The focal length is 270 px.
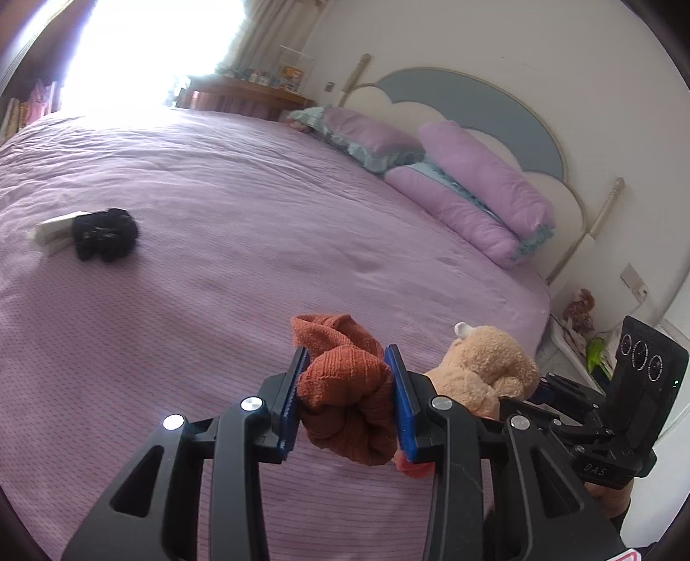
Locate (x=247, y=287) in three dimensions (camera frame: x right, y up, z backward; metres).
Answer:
(-0.092, -0.006, -0.240)

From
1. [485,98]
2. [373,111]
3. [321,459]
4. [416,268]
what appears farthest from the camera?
[373,111]

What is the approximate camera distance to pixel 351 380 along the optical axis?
89 millimetres

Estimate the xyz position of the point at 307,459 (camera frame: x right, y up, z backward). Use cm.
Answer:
(-2.4, -11.4, -14.1)

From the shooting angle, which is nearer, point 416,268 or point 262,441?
point 262,441

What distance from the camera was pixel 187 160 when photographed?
0.422m

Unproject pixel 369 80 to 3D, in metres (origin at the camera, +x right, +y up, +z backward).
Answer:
(0.165, 1.416, -1.490)

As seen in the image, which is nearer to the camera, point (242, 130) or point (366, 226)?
point (366, 226)

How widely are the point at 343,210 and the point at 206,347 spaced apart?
1.407 ft

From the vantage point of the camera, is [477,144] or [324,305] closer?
[324,305]

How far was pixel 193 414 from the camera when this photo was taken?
0.129 metres

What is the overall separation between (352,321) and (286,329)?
0.082m

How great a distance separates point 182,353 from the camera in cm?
15.8

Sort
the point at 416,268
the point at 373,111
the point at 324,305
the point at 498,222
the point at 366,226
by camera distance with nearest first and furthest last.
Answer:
the point at 324,305, the point at 416,268, the point at 366,226, the point at 498,222, the point at 373,111

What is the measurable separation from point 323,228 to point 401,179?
2.296 ft

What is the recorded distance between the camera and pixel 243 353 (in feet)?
0.606

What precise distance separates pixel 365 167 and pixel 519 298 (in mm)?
811

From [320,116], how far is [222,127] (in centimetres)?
62.2

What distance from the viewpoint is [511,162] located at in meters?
1.044

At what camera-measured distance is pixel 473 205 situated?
817mm

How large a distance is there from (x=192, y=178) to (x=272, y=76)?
7.359 ft

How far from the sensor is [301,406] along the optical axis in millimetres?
88

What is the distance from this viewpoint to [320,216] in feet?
1.514
